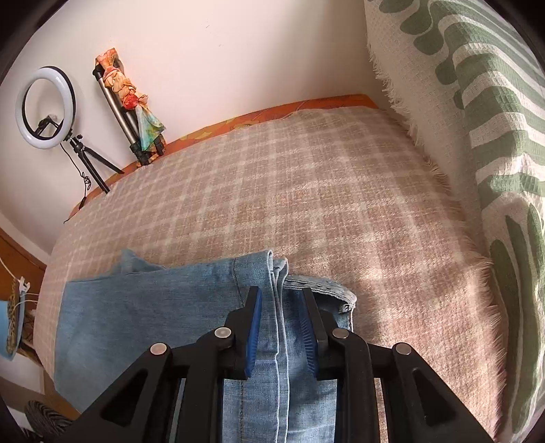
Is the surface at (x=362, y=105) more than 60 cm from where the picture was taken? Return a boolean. False
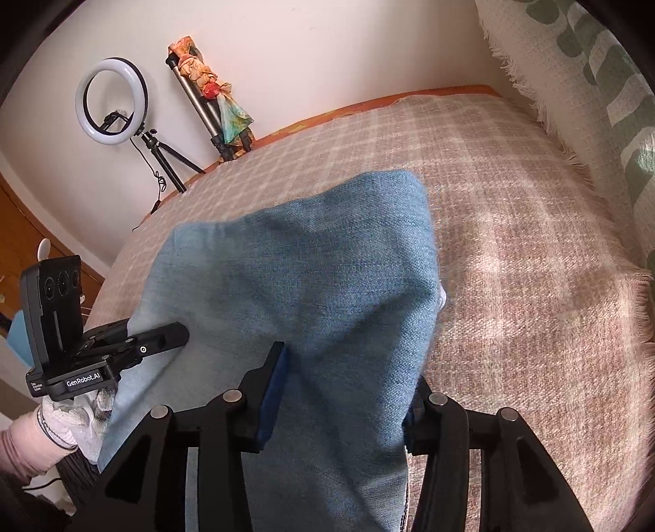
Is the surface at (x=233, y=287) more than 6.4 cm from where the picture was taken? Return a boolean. True
